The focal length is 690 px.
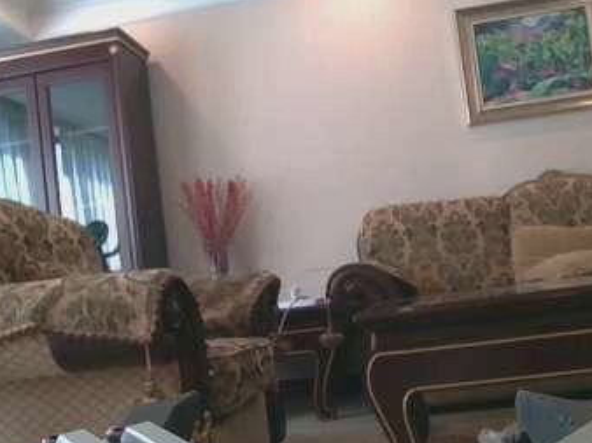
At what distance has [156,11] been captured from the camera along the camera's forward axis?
4132mm

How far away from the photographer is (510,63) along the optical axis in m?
3.708

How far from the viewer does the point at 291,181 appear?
12.749 feet

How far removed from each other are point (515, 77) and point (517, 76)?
13mm

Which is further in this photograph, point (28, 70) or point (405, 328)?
point (28, 70)

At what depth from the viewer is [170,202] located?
4.011 m

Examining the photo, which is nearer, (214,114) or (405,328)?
(405,328)

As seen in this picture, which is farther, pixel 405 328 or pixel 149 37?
pixel 149 37

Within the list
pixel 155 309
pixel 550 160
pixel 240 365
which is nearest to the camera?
pixel 155 309

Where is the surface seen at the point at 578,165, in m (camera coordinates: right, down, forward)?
(1.498, -0.295, 3.607)

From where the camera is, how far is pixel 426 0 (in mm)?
3842

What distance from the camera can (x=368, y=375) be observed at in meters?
1.645

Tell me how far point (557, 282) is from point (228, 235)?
7.596ft

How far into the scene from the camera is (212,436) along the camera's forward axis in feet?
5.686

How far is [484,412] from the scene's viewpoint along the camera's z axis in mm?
2718

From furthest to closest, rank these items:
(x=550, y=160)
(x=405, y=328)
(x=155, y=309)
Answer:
(x=550, y=160) → (x=405, y=328) → (x=155, y=309)

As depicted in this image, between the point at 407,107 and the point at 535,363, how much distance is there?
243.5cm

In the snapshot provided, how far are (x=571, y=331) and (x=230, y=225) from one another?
2484 mm

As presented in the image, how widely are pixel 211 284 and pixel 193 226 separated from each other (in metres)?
1.556

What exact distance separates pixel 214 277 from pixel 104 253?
1330 millimetres

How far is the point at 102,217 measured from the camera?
368.4cm

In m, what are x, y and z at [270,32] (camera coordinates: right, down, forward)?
(-0.141, -1.077, 3.993)

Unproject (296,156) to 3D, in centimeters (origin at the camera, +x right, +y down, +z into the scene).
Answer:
(0.8, -35.9, 389.4)
